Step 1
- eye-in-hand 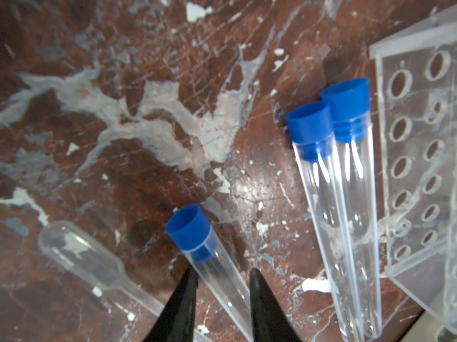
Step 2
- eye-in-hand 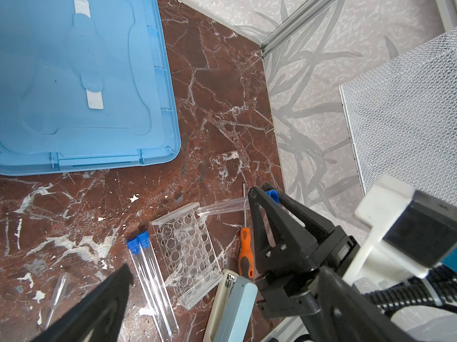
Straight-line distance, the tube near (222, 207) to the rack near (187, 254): 11.2 centimeters.
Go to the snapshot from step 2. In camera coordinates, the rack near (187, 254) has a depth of 33.3 centimeters.
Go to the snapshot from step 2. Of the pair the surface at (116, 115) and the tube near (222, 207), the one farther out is the tube near (222, 207).
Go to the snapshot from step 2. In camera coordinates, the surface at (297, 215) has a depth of 19.8 centimeters.
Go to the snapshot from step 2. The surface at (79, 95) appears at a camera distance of 26.5 centimeters.
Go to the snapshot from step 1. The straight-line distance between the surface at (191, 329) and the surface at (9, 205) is 8.4 centimeters.
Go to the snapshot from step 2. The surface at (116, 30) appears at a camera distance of 31.4 centimeters.
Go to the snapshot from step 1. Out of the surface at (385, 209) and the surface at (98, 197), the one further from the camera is the surface at (385, 209).
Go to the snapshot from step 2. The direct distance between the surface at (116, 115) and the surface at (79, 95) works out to 5.0 centimeters.
